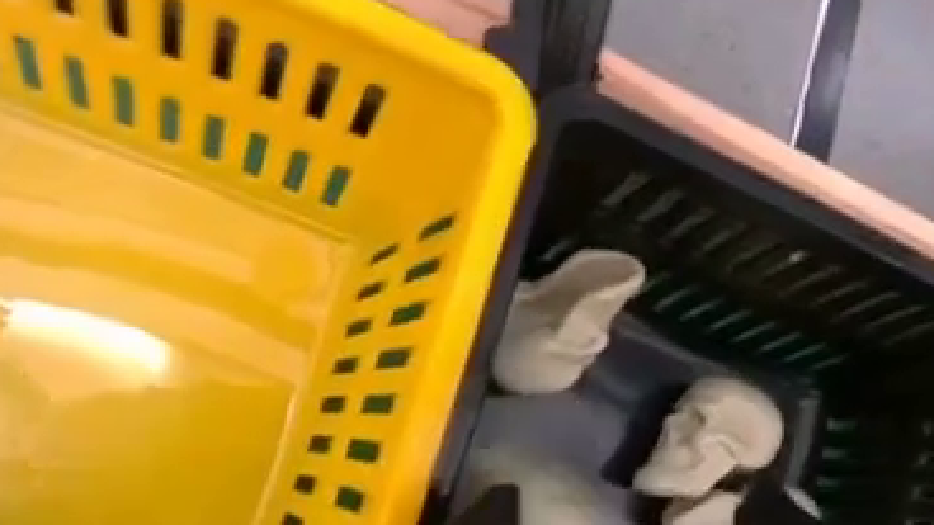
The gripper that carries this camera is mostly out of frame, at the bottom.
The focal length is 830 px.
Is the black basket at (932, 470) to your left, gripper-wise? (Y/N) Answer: N
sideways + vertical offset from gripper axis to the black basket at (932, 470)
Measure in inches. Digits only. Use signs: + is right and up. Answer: 2.7, -0.9
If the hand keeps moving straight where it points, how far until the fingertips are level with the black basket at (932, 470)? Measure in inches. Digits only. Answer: 2.4
